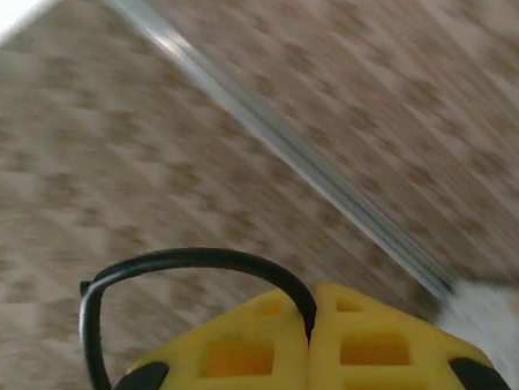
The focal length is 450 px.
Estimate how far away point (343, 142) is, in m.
0.784
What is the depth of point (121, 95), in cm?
77.9
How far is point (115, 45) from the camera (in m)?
0.789
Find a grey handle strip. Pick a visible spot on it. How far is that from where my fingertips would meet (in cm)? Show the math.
Where the fingertips would meet: at (307, 308), depth ≈ 9.3 cm
Grey handle strip: at (248, 109), depth ≈ 85.2 cm
Forward = object depth - fingertip depth = 85.2 - 9.3 = 75.9 cm
Right of the fingertips ≈ -10.2 cm
Down from the fingertips ≈ -8.8 cm
Straight-line distance = √(forward² + right² + down²) = √(75.9² + (-10.2)² + (-8.8)²) = 77.1 cm
